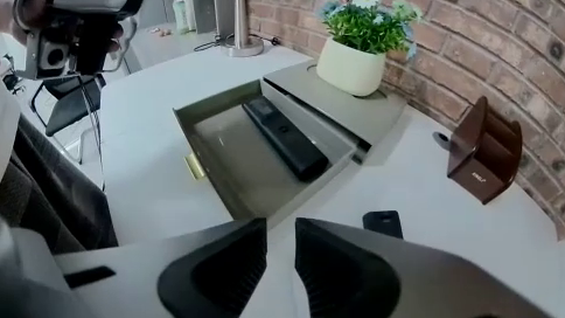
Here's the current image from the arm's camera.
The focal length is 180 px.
Could a parallel gripper set to 3 cm close around the flower pot?
no
How far is the black remote from me, looking through this camera?
approximately 25.3 cm
How far are the flower pot located at (x=351, y=64) and the black remote located at (x=284, y=137) from each other?
approximately 17.0 cm
